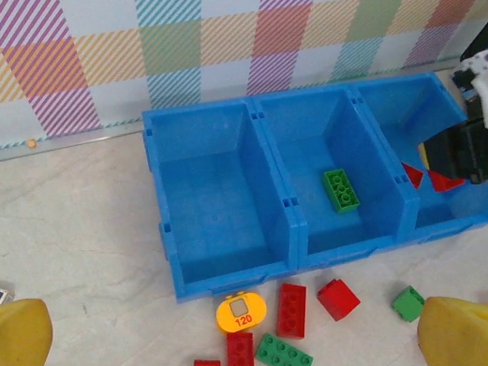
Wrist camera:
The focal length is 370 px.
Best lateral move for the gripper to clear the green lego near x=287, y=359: left.
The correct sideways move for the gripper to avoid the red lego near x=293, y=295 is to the left.
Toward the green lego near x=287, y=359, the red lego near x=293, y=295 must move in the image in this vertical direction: down.
